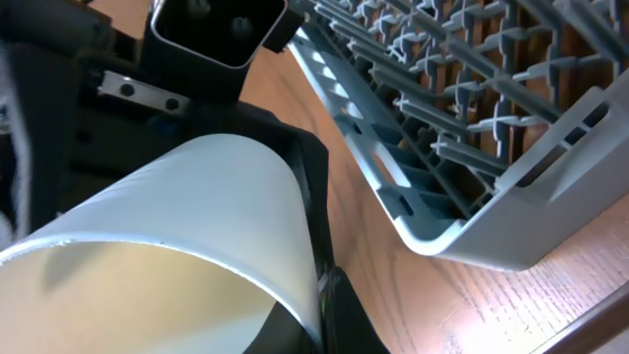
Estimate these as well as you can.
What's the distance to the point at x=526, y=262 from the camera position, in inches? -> around 10.2 in
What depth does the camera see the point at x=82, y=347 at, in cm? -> around 9.4 cm
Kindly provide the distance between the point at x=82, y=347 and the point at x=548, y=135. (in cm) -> around 20.7 cm
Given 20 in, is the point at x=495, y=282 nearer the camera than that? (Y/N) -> Y
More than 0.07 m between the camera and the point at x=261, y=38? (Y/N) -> Y
